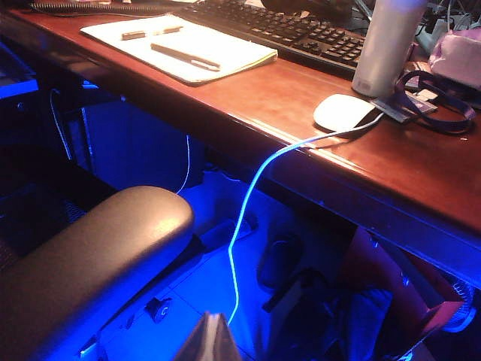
Projected onto the approach axis, the distance from the fingertips to the mouse comes to 38.2 centimeters.
The left/right gap between the gripper fingers and the mouse measures 13.0 centimeters right.
